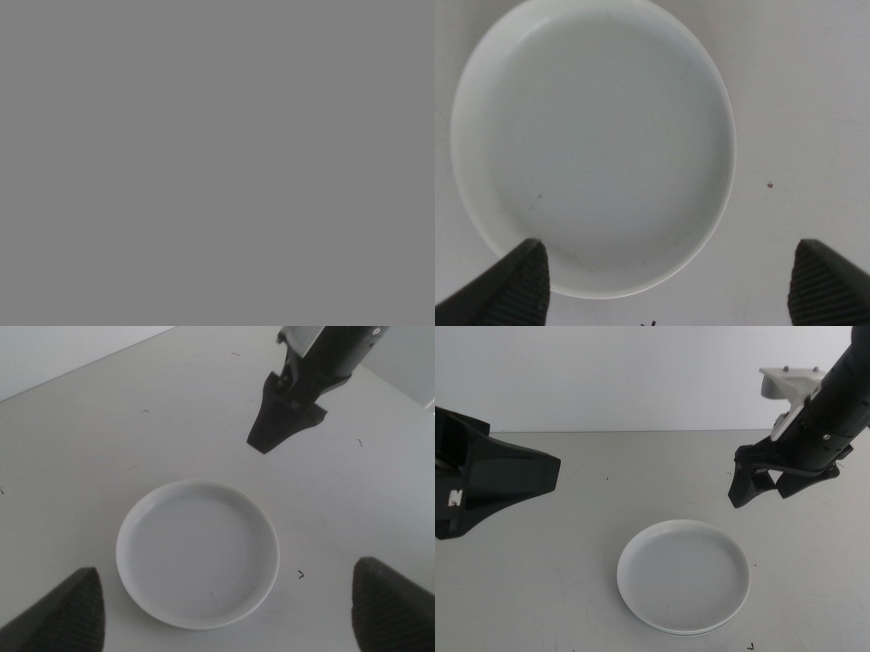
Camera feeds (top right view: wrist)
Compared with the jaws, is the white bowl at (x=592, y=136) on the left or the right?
left
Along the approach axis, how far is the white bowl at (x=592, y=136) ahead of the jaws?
0.170 m
